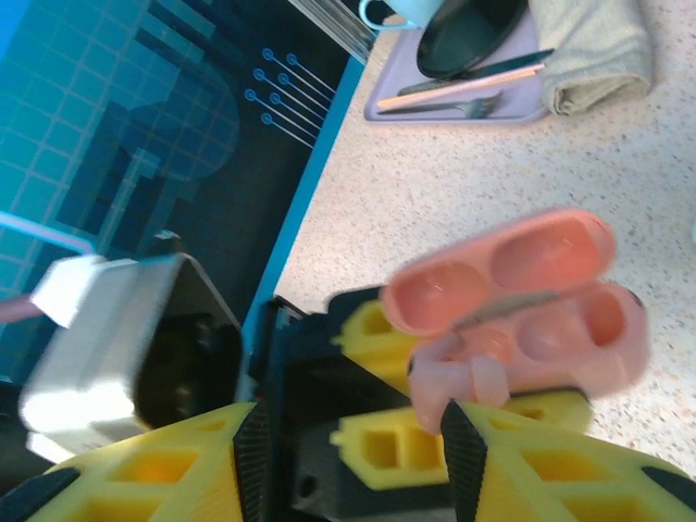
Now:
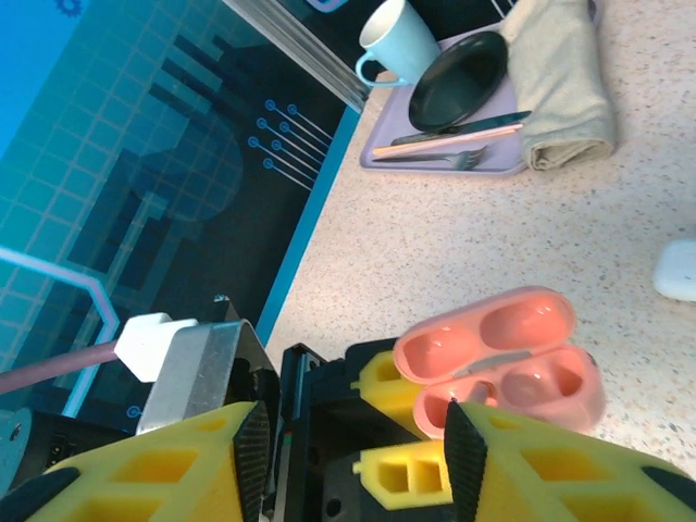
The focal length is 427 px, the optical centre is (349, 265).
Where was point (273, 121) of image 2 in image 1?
[271, 72]
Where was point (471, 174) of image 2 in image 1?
[485, 123]
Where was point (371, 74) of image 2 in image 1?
[376, 17]
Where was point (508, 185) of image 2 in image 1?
[526, 134]
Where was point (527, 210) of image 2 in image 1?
[547, 160]
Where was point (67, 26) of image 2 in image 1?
out of view
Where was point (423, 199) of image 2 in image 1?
[432, 152]
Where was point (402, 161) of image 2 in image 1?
[410, 112]
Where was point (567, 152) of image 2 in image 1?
[595, 93]
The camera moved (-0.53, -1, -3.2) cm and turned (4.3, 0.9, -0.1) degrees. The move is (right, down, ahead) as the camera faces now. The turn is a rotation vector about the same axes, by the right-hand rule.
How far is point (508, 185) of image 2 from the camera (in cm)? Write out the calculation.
Match in image 1: (526, 134)
Lens distortion: small
Without the rotation = (526, 134) rotated by (-4.3, -0.9, 0.1) degrees = (515, 169)
Shift in y = 169 − 185 = -16 px
Pixels from centre = 169 − 265 = -96 px
Depth = (focal length × move down − pixels from centre × move ahead) ÷ shift = (427 × (-1) − (-96) × (-3.2)) ÷ (-16) = (-427 − 307.2) ÷ (-16) = -734.2 ÷ (-16) = 45.9 cm
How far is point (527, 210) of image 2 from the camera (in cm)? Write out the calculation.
Match in image 1: (547, 160)
Lens distortion: small
Without the rotation = (547, 160) rotated by (-4.3, -0.9, 0.1) degrees = (536, 194)
Shift in y = 194 − 210 = -16 px
Pixels from centre = 194 − 265 = -71 px
Depth = (focal length × move down − pixels from centre × move ahead) ÷ shift = (427 × (-1) − (-71) × (-3.2)) ÷ (-16) = (-427 − 227.2) ÷ (-16) = -654.2 ÷ (-16) = 40.9 cm
